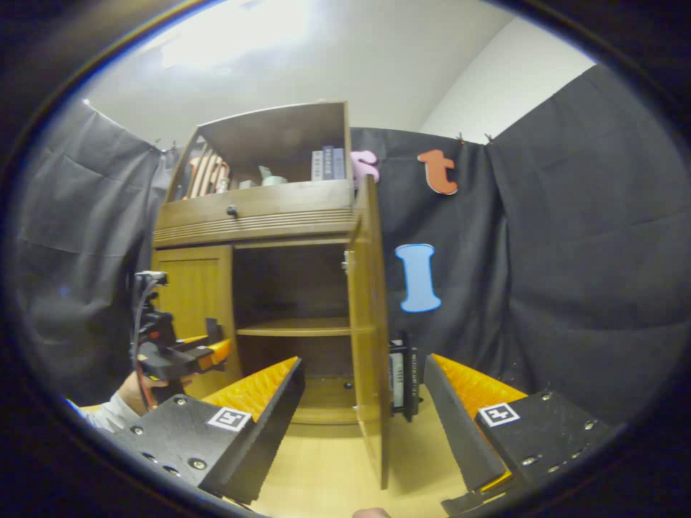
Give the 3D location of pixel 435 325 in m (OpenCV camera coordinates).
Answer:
(0.360, 0.303, 0.837)

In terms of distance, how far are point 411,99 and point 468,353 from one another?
263.5cm

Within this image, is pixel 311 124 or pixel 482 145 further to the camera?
pixel 482 145

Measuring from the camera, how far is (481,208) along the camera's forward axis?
3.035 ft

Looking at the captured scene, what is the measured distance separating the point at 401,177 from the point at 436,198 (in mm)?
197

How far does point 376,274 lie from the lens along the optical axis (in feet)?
0.654

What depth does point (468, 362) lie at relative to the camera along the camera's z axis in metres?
0.803

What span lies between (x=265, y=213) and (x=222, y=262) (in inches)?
6.48

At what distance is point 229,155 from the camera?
875 mm

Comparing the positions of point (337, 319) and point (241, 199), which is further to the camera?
point (337, 319)

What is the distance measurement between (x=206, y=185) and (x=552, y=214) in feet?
4.636

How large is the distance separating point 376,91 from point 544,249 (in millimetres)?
2245

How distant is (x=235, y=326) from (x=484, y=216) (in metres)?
1.069

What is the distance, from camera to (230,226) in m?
0.494

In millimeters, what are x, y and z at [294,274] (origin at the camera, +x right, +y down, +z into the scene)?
(-185, 63, 820)

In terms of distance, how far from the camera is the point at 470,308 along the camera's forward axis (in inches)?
33.04

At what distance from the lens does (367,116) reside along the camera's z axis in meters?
2.104

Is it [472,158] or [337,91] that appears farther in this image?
[337,91]

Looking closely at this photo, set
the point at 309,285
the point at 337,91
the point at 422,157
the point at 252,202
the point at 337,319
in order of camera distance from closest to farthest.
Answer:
the point at 252,202, the point at 337,319, the point at 309,285, the point at 422,157, the point at 337,91

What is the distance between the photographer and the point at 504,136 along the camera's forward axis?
88.9cm

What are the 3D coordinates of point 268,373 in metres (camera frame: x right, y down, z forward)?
(-0.048, 0.078, 0.119)

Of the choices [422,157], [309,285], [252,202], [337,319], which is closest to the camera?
[252,202]

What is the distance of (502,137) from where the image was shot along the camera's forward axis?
90.8 centimetres
